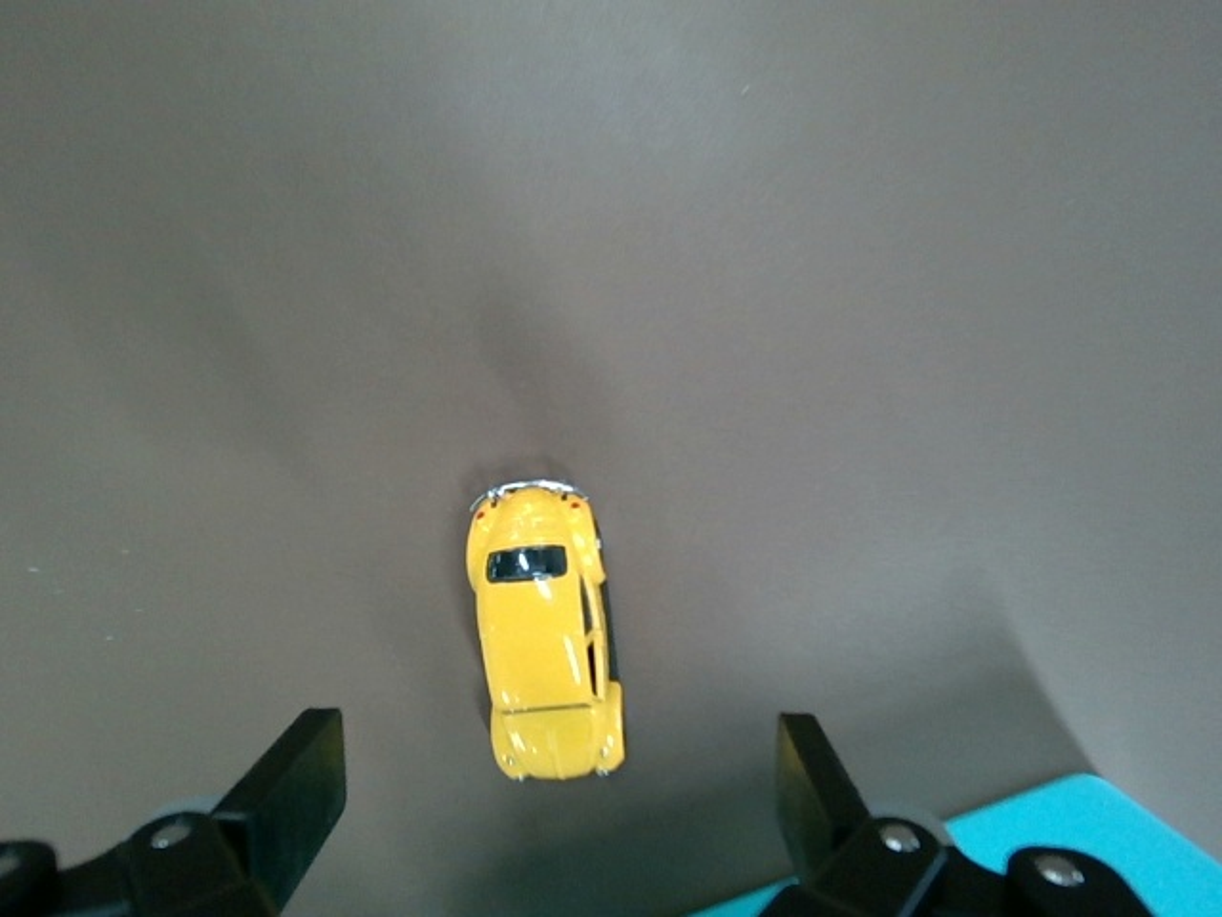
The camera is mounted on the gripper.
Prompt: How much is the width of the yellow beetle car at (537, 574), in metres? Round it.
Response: Somewhere near 0.04 metres.

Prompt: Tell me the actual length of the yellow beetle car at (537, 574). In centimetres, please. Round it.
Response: I'd put the yellow beetle car at (537, 574) at 10 centimetres.

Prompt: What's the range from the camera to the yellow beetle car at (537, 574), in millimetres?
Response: Estimated at 238 millimetres.

